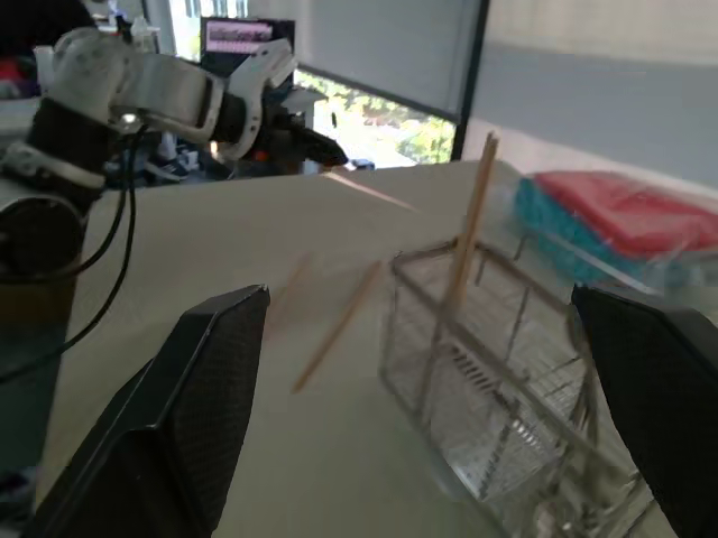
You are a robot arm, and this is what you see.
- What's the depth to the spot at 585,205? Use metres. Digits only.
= 0.560
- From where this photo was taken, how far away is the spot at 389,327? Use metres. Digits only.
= 0.373
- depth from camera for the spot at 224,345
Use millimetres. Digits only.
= 75
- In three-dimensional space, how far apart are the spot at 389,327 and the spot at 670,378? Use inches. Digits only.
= 12.0
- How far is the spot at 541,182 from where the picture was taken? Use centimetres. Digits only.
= 63.8
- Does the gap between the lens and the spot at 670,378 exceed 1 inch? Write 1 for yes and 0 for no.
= 1
